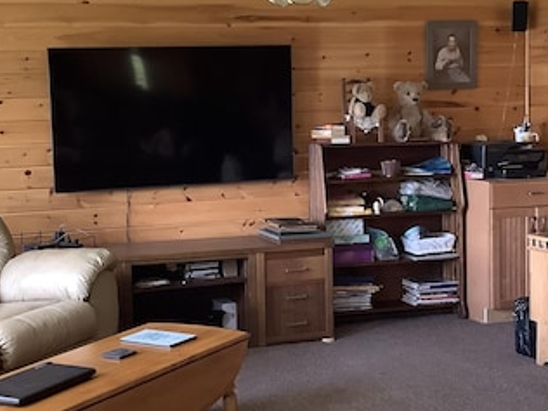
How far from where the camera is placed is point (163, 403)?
11.9 ft

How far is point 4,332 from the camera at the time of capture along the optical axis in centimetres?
408

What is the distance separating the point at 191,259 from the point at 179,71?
115 centimetres

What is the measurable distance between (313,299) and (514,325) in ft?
3.95

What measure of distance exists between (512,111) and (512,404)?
2681 millimetres

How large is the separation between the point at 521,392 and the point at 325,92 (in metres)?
2.39

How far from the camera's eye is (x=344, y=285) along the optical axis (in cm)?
590

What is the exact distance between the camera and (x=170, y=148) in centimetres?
559

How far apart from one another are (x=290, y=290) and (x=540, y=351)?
1452 mm

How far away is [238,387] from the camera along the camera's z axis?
4.69 m

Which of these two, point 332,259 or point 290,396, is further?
point 332,259

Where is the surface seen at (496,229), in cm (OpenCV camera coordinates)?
(138, 15, 572)

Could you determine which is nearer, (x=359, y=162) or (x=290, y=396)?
(x=290, y=396)

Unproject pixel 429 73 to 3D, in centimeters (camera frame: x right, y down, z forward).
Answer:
(104, -88, 617)

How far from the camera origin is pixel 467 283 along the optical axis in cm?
599

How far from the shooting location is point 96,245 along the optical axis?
5.59m

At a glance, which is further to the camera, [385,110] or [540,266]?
[385,110]

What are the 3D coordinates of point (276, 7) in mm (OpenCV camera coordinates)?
(17, -1244, 5803)

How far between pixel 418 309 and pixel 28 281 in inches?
102

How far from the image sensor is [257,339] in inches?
213

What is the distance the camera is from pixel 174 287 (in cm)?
539
